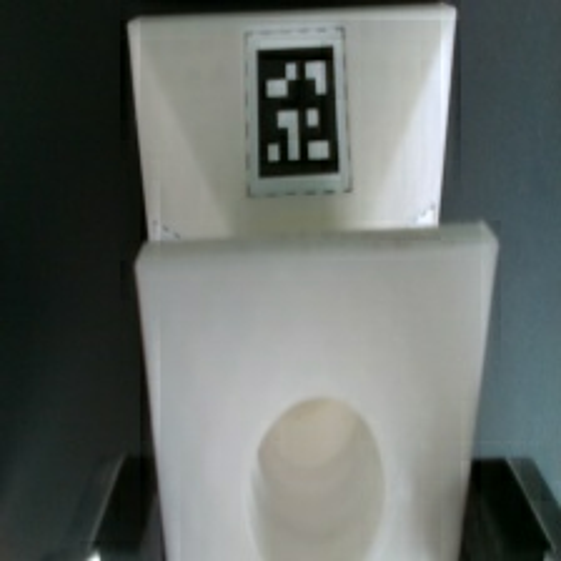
Question: I need the actual distance from the surface at (78, 174) to the surface at (58, 103), not the on-screen one. [cm] Tell me briefly.
Answer: Looks like 1.3 cm.

Question: How far off is the surface at (58, 103) from whoever took this picture (cm)? Tell me briefly.
Answer: Roughly 11.8 cm from the viewpoint.

Question: the depth at the surface at (514, 449) (cm)? Answer in a sentence.
Answer: It's about 15.6 cm away.

Question: How far back from the lens is the surface at (527, 214) (cm)? Tell me briefly.
Answer: Somewhere near 13.4 cm.

Question: Is the surface at (391, 399) set back farther from the camera than the surface at (38, 53)? Reply YES or NO.
Answer: NO

Question: Looking at this photo, what's the depth of the surface at (78, 174) (cm)? Tell me briefly.
Answer: 12.3 cm.

Question: Camera distance of the surface at (256, 146) (cm)? Answer in a sentence.
Answer: The depth is 9.3 cm.

